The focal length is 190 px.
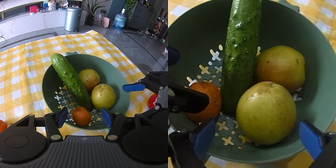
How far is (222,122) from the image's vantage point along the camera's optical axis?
22.5 centimetres

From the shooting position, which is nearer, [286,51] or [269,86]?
[269,86]

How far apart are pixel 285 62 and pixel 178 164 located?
0.550 ft

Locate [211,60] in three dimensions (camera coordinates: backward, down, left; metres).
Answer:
(-0.262, -0.033, 0.058)

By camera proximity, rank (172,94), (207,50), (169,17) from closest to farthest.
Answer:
1. (172,94)
2. (207,50)
3. (169,17)

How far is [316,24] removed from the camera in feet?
1.094

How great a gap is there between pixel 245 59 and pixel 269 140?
8.9 cm

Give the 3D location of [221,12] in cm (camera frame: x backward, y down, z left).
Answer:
(-22.4, -9.1, 3.9)

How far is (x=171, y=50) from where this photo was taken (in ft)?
0.509

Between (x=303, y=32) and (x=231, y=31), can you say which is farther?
(x=303, y=32)

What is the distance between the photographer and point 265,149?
0.590 feet

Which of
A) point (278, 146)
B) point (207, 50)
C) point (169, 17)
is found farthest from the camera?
point (169, 17)

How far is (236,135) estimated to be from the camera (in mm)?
219

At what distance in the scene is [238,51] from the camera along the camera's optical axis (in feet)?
0.647

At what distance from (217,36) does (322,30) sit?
7.94 inches

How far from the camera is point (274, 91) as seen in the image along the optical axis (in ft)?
0.583

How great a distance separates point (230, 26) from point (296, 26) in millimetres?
86

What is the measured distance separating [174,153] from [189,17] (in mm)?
172

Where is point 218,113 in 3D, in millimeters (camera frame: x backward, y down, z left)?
(-212, 34, 39)

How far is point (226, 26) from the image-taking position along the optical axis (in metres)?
0.244

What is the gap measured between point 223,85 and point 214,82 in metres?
0.042

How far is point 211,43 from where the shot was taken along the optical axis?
25.2cm

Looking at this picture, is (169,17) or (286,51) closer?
(286,51)
